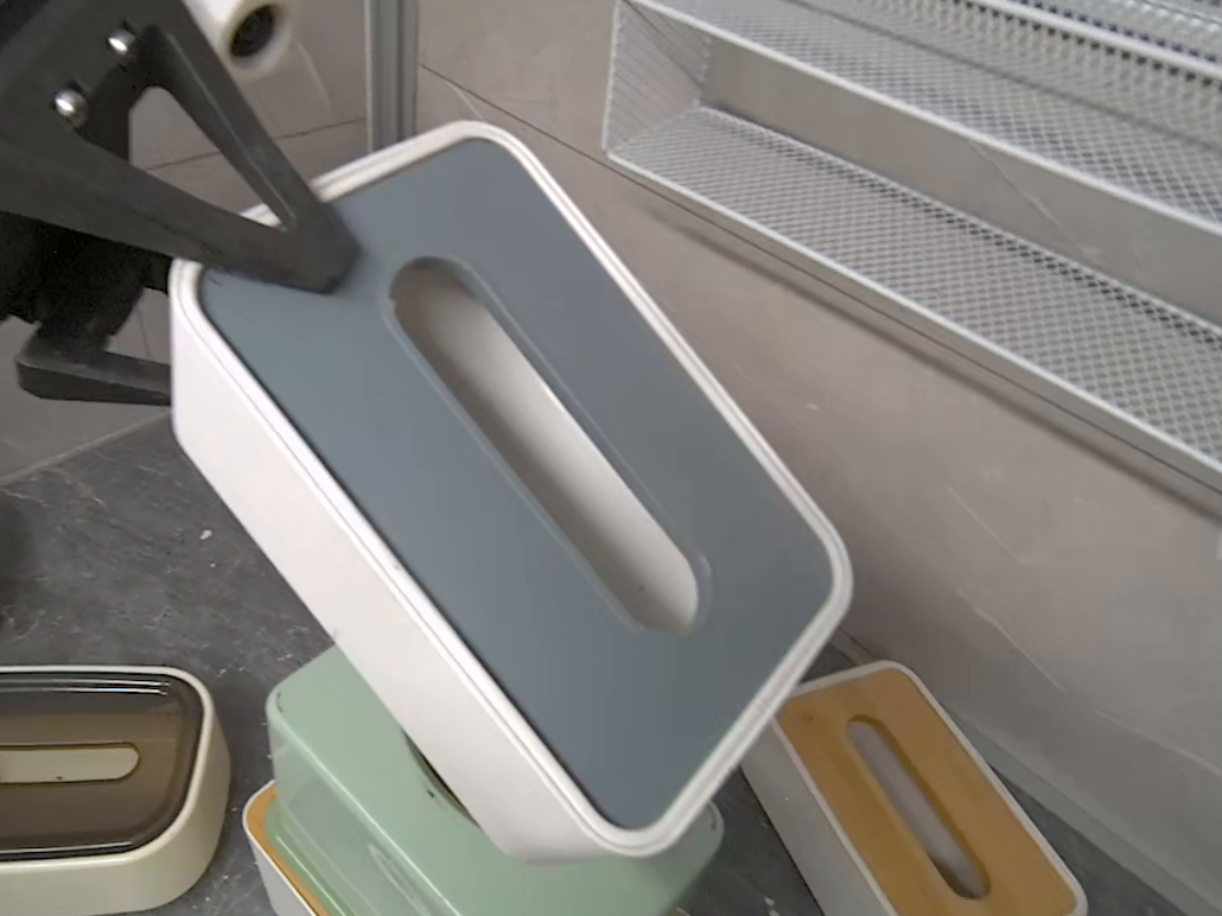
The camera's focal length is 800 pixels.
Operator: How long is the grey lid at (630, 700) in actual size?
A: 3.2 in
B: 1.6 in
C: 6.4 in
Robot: C: 6.4 in
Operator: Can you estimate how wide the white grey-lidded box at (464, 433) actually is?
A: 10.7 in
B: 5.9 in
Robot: B: 5.9 in
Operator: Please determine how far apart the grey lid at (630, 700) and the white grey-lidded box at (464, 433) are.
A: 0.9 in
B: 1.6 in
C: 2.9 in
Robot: C: 2.9 in
